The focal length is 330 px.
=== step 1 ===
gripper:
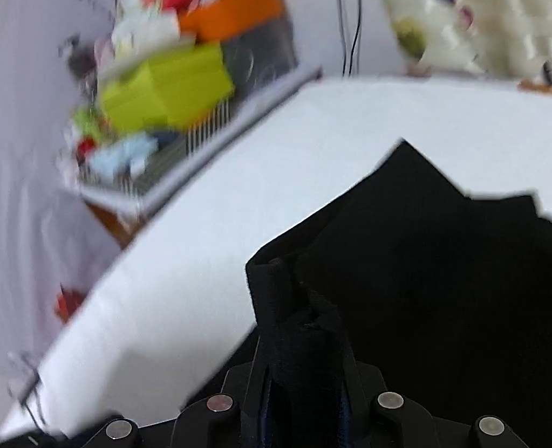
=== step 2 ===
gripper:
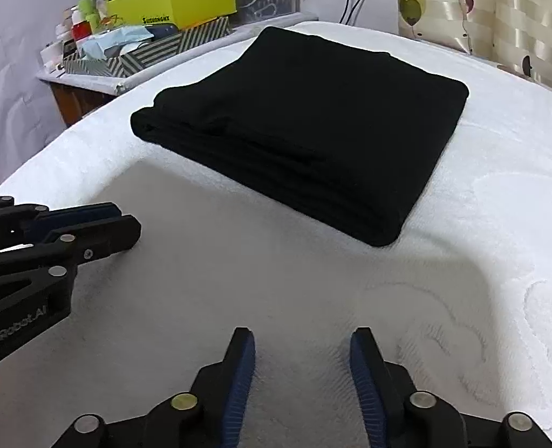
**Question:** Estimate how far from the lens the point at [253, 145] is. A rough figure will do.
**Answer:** Roughly 178 mm.

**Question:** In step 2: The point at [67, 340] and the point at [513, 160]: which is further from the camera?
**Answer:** The point at [513, 160].

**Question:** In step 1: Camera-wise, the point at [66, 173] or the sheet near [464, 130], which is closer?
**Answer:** The sheet near [464, 130].

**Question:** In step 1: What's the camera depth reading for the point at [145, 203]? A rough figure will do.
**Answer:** Roughly 458 mm.

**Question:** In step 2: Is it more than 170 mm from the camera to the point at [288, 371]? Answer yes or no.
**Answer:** No.

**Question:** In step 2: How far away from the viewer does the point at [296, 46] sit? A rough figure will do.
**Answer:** Roughly 278 mm.

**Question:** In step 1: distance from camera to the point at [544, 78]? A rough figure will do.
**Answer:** Roughly 320 mm.

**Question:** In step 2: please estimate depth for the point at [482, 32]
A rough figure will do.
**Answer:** Roughly 414 mm.

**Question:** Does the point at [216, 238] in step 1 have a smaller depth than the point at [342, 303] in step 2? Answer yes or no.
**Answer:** No.

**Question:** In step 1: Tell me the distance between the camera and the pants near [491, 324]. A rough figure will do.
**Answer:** Roughly 135 mm.

